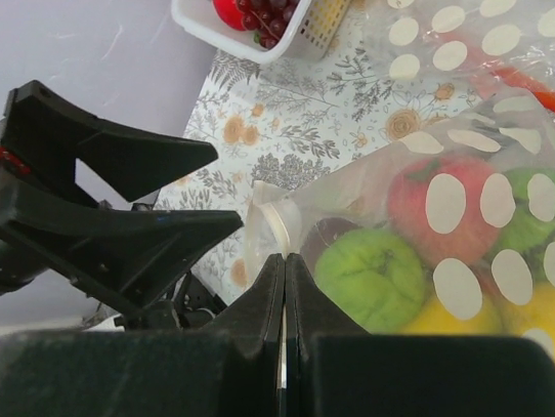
[request] Would the surface at (158, 24) be more than 100 centimeters from the camera in this shot? Answer yes or no.
[reply] No
[request] How much more distant from the viewpoint is the surface at (108, 26) than the surface at (36, 171)? Reply in plain English.
[reply] About 37.8 centimeters further away.
[request] From this vantage point, how far off is the surface at (147, 166)? Reply in plain English.
[reply] That's 28.0 centimeters.
[request] Could you tell me how far apart the surface at (154, 48) and the surface at (347, 80) really are? Reply in plain English.
[reply] About 33.9 centimeters apart.
[request] The surface at (347, 80) and the surface at (154, 48): which is further from the camera? Reply in plain English.
[reply] That's the surface at (154, 48).
